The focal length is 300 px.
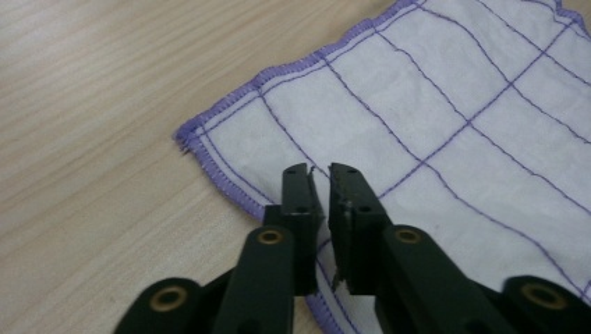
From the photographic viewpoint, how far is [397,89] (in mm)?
170

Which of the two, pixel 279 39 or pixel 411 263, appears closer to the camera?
pixel 411 263

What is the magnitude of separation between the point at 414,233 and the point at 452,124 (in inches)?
4.56

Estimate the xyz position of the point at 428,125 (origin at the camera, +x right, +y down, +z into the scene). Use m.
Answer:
(0.071, -0.022, 0.162)

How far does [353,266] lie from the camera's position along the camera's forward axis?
0.078 m

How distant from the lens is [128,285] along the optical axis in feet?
0.384

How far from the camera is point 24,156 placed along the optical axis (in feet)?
0.437

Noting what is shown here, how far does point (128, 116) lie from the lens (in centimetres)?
14.7

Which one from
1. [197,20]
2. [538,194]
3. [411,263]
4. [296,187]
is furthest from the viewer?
[197,20]

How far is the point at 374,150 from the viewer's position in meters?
0.153

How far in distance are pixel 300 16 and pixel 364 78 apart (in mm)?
58

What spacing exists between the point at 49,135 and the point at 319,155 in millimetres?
126

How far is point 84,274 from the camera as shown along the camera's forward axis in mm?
117

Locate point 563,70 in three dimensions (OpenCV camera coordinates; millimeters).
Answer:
(171, -62, 191)

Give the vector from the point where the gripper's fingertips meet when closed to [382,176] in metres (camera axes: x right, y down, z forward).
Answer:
(0.033, -0.003, 0.034)

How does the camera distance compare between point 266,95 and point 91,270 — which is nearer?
point 91,270

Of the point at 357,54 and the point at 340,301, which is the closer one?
the point at 340,301

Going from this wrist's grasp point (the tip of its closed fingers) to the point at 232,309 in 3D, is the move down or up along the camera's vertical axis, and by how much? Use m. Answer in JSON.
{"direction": "down", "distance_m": 0.017}

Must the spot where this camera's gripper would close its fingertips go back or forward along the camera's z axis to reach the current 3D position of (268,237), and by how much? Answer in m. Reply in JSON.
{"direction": "back", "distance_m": 0.041}

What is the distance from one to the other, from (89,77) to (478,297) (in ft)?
0.601

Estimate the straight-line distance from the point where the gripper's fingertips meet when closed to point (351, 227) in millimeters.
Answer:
37

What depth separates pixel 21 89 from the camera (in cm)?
14.6

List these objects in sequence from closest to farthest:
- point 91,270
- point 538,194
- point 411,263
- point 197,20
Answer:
1. point 411,263
2. point 91,270
3. point 538,194
4. point 197,20

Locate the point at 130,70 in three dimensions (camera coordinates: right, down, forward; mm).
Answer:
(-87, -51, 157)

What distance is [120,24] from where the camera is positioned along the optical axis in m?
0.169

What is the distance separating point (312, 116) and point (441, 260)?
0.108 meters

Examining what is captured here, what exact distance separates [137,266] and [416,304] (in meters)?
0.109
